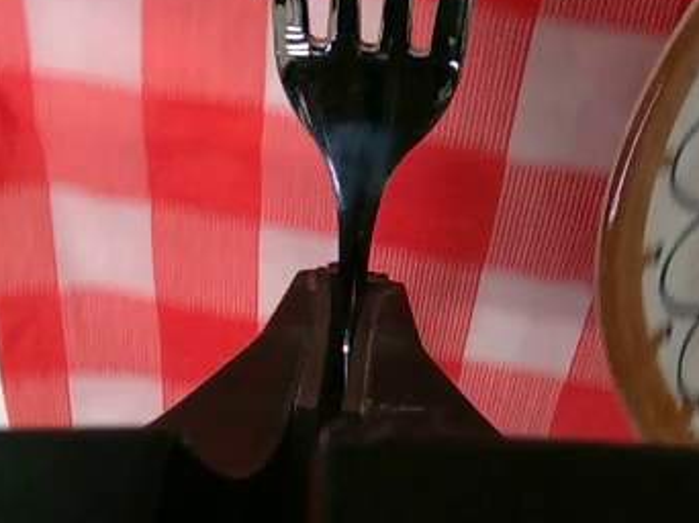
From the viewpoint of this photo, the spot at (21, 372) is 24.6 centimeters away.
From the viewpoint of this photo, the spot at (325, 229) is 20.2 centimeters away.
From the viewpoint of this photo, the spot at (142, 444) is 3.9 centimeters away.
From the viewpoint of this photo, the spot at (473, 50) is 16.6 centimeters away.
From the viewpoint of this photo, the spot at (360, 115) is 12.3 centimeters away.
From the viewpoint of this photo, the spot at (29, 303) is 23.1 centimeters away.
